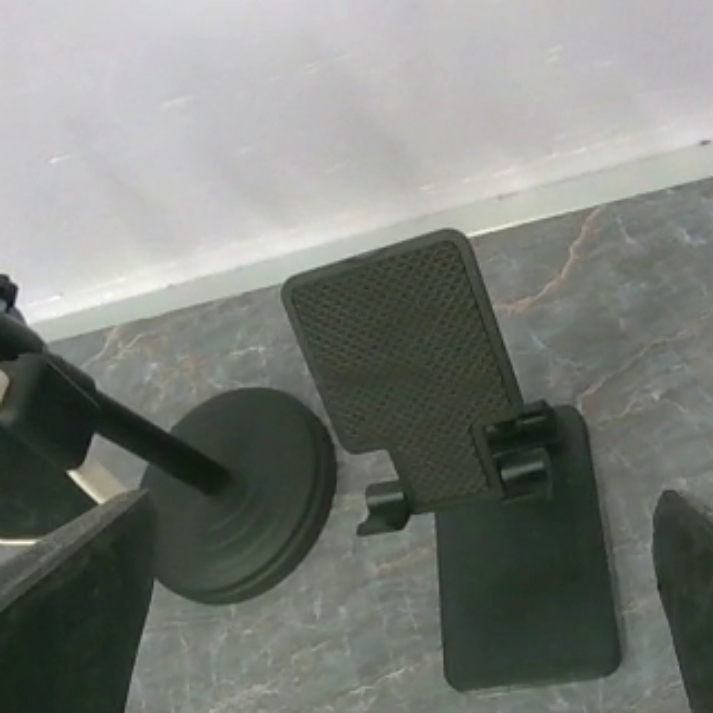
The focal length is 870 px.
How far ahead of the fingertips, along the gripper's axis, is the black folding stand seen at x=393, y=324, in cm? 12.3
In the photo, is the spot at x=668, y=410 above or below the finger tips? above
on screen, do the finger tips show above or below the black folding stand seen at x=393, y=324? below
